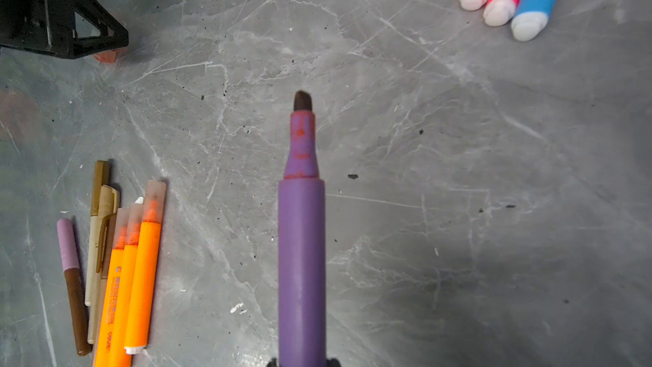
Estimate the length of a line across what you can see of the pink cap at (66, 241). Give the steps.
True span ≈ 5.5 cm
Opposite edges: (63, 218), (71, 268)
Span in the image = √((71 - 63)² + (268 - 218)²) = 51 px
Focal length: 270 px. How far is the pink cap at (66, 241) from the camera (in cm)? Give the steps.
Depth = focal length · true span / span in the image = 270 · 5.5 / 51 = 29.1 cm
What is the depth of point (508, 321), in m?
0.131
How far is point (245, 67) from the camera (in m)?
0.235
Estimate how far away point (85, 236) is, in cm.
28.4
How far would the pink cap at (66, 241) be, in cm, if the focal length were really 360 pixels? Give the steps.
Depth = focal length · true span / span in the image = 360 · 5.5 / 51 = 38.8 cm
